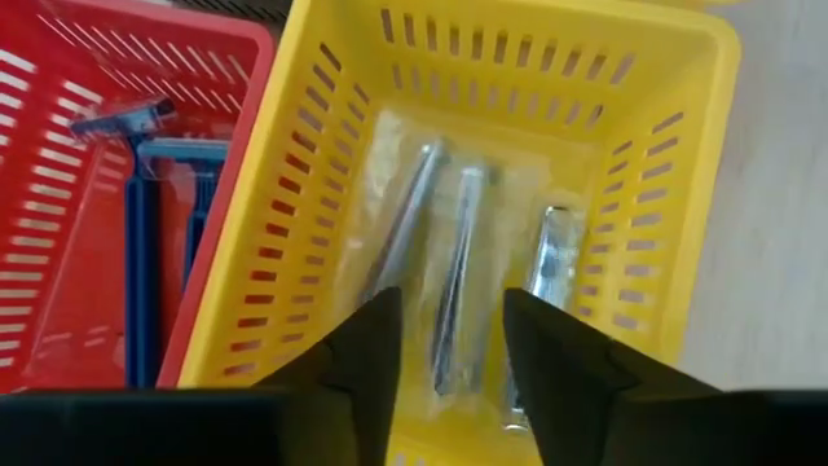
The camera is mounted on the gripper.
My hand camera: how far up or down to the red basket at (93, 52) from my aim?
67 millimeters up in the tool frame.
What would it take, sideways and vertically, for the arm to point at the yellow basket at (597, 73)?
Shift it 42 millimeters right and 59 millimeters up.
Robot, how far forward along the gripper's axis is the red basket at (93, 52) from your fingertips?
About 62 millimeters.
How far forward, along the gripper's axis, is the yellow basket at (597, 73) from the tips of the jaws?
Something like 34 millimeters.
